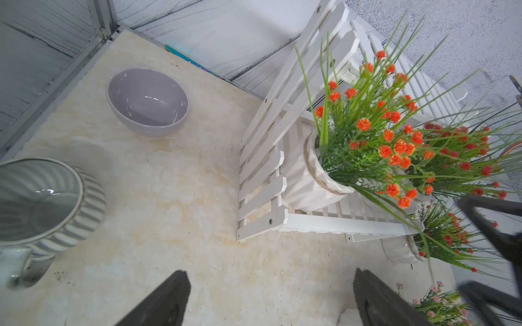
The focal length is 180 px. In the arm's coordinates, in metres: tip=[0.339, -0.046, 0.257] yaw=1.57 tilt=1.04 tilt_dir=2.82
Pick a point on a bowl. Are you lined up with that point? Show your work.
Bowl: pixel (147, 97)
Where the gripper would land, going straight down: (195, 275)
Offset right in the image: about -0.135 m
Offset up in the image: about 0.272 m
Image right, in the arm's axes = (cos(yaw), sin(yaw)) = (cos(1.57), sin(1.57)) = (0.001, 1.000)
Image up, in the arm's axes = (-sin(yaw), cos(yaw)) = (-1.000, 0.001)
Move = offset right * image right + offset up * image up = -0.135 * (0.001, 1.000) + 0.272 * (-1.000, 0.001) = (-0.272, -0.135) m
Goal = tip + move = (0.339, -0.046) + (-0.272, -0.135) = (0.067, -0.181) m
Length of the move = sqrt((-0.272)^2 + (-0.135)^2) = 0.304 m
Lined up (within 0.02 m)? 0.304 >= 0.02, so no
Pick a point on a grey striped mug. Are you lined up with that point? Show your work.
Grey striped mug: pixel (51, 196)
Where the gripper would land, going straight down: (195, 275)
Offset right in the image: about -0.194 m
Offset up in the image: about 0.087 m
Image right, in the arm's axes = (cos(yaw), sin(yaw)) = (cos(1.57), sin(1.57)) = (0.001, 1.000)
Image up, in the arm's axes = (-sin(yaw), cos(yaw)) = (-1.000, 0.001)
Move = offset right * image right + offset up * image up = -0.194 * (0.001, 1.000) + 0.087 * (-1.000, 0.001) = (-0.087, -0.194) m
Goal = tip + move = (0.339, -0.046) + (-0.087, -0.194) = (0.252, -0.240) m
Length of the move = sqrt((-0.087)^2 + (-0.194)^2) = 0.213 m
Lined up (within 0.02 m)? 0.213 >= 0.02, so no
